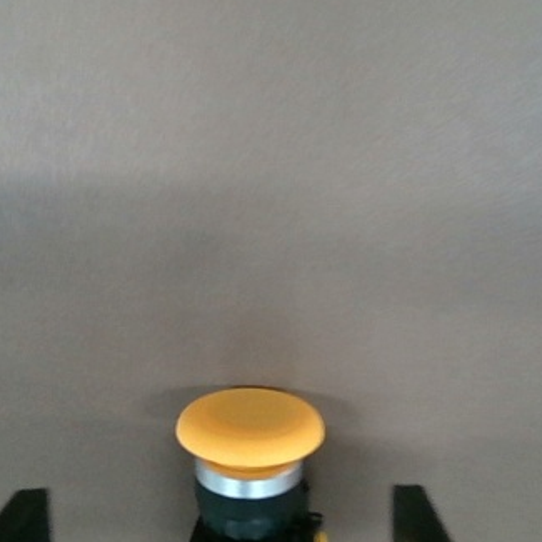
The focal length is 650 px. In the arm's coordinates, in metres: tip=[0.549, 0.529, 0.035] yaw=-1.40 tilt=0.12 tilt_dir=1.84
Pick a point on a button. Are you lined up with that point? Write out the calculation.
Button: pixel (249, 507)
Where the gripper would land: (223, 498)
Error right in the image ≈ 0.007 m
Error up in the image ≈ -0.002 m
Image right, in the arm's axes = (cos(yaw), sin(yaw)) = (cos(-1.40), sin(-1.40)) = (0.170, -0.985)
Image up, in the arm's axes = (-sin(yaw), cos(yaw)) = (0.985, 0.170)
Move = error right · image right + error up · image up = 0.007 · (0.170, -0.985) + (-0.002) · (0.985, 0.170) = (-0.001, -0.007) m
Goal = tip + move = (0.549, 0.529) + (-0.001, -0.007) = (0.548, 0.522) m
Length of the move = √((-0.001)² + (-0.007)²) = 0.007 m
Lined up (within 0.02 m)? 0.007 < 0.02, so yes
